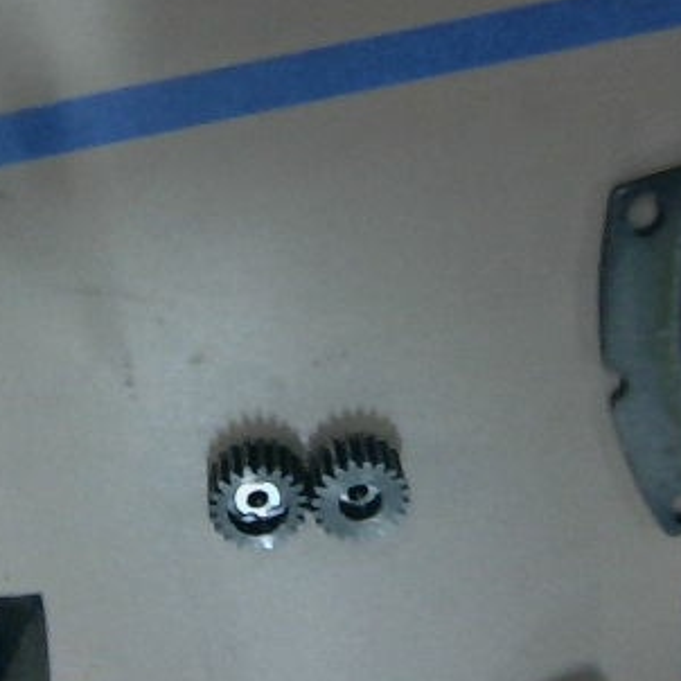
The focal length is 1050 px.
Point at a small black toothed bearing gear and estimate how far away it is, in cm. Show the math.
Position in the image: (255, 476)
Edges: (257, 440), (257, 546)
Size in pixels = 546 - 440 = 106 px
Real size ≈ 2.3 cm
Depth = focal length · real size / size in pixels = 1050 · 2.3 / 106 = 22.8 cm
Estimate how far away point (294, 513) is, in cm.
22.4
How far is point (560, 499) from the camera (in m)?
0.241
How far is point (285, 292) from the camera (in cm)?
21.5
